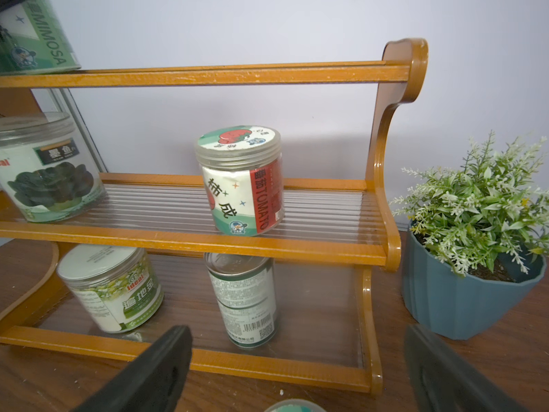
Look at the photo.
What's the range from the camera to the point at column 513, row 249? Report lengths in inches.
8.3 in from the camera.
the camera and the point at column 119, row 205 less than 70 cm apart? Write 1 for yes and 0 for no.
1
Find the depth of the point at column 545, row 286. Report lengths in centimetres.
It's about 34.1 cm away.
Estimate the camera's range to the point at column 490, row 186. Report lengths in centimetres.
22.3 cm or so.
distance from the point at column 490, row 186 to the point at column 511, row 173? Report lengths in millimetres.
Best guess: 27 mm.
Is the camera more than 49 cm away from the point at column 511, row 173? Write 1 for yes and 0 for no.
0
